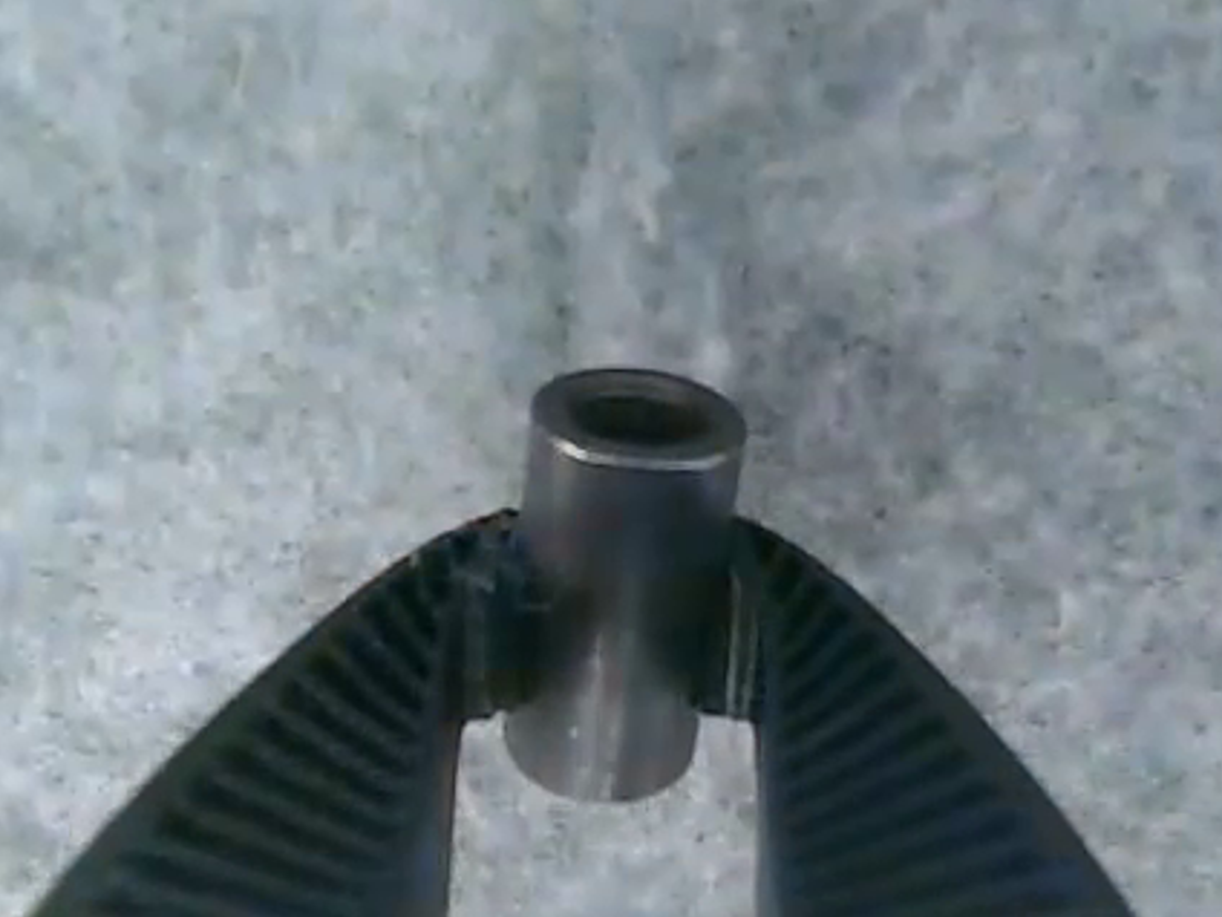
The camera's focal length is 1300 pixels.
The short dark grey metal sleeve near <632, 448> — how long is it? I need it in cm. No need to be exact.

4 cm

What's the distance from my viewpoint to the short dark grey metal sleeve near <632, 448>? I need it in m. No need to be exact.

0.11 m

